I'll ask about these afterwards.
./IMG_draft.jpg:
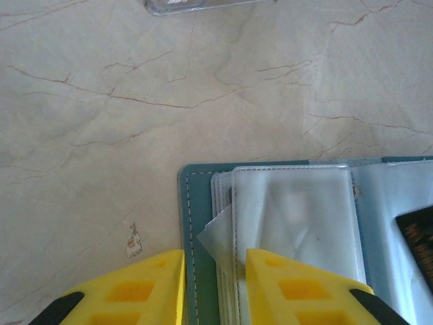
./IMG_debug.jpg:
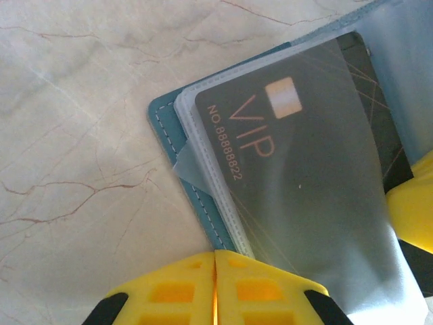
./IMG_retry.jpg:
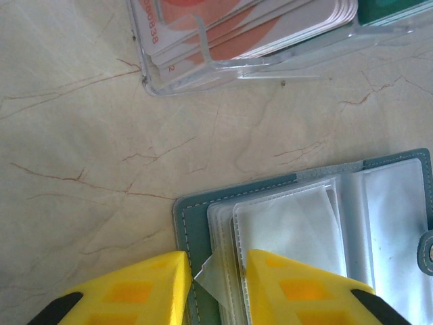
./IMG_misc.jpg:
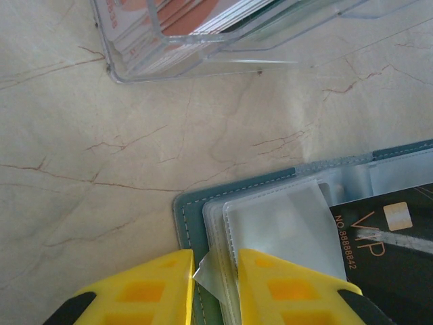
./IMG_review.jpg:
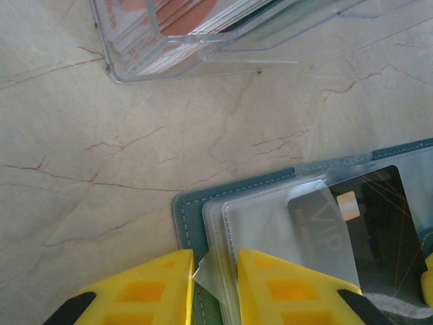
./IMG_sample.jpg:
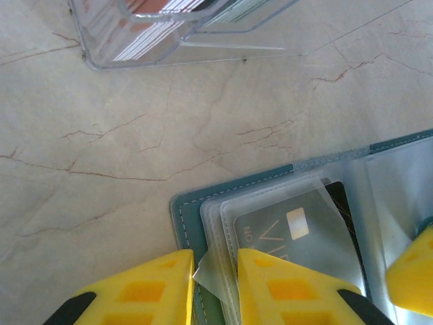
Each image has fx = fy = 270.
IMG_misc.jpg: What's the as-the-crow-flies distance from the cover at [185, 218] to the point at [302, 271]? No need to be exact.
~4 centimetres
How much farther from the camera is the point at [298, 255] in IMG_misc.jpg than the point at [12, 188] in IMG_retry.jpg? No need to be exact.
4 centimetres
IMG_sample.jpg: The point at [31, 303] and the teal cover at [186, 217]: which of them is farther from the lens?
the teal cover at [186, 217]
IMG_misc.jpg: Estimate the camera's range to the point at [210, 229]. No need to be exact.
~10 centimetres
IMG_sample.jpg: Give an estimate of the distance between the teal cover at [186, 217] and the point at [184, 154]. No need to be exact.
~2 centimetres
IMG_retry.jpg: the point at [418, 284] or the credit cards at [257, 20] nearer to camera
the credit cards at [257, 20]
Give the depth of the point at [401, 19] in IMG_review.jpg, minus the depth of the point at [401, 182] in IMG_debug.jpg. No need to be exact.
9 centimetres
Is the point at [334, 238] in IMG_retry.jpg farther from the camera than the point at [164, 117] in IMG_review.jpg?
yes
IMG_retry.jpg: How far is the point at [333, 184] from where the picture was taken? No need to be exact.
~12 centimetres
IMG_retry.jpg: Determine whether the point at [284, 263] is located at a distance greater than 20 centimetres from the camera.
no
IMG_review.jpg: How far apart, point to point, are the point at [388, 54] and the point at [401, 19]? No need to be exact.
~3 centimetres
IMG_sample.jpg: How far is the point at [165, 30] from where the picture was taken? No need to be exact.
~7 centimetres
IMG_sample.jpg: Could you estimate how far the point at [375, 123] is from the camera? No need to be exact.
~16 centimetres
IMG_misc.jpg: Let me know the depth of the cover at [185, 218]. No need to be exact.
~10 centimetres
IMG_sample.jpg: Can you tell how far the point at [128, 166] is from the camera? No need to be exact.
~9 centimetres
